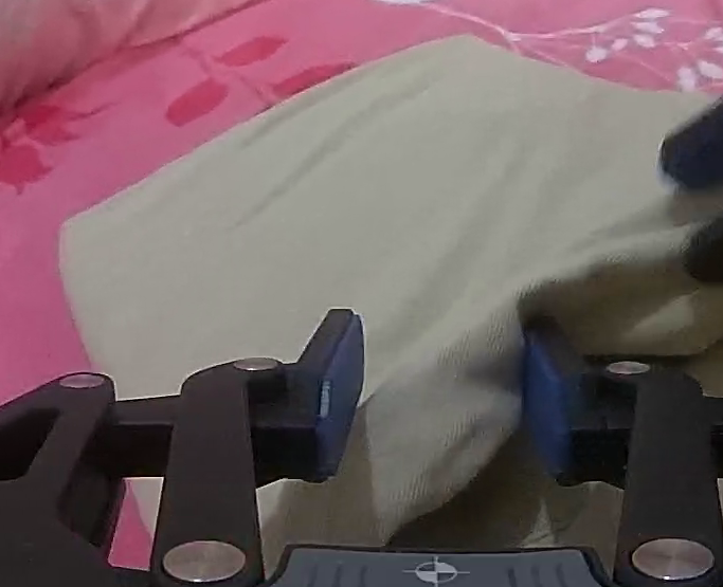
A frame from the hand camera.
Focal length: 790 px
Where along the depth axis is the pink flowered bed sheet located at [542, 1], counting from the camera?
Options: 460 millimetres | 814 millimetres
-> 460 millimetres
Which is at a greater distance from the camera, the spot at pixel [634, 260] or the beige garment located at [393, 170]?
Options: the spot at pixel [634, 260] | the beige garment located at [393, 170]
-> the beige garment located at [393, 170]
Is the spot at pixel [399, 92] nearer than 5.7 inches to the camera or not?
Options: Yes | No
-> No
